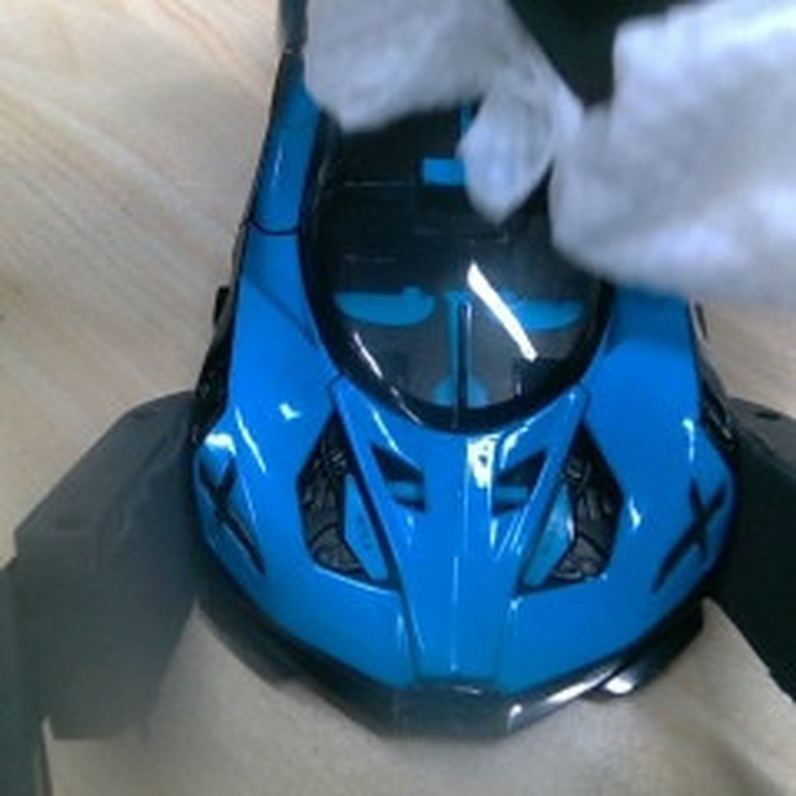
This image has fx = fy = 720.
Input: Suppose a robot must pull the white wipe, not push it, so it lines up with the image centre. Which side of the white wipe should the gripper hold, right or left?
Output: Left.
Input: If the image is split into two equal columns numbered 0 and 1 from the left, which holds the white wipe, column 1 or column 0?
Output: Column 1.
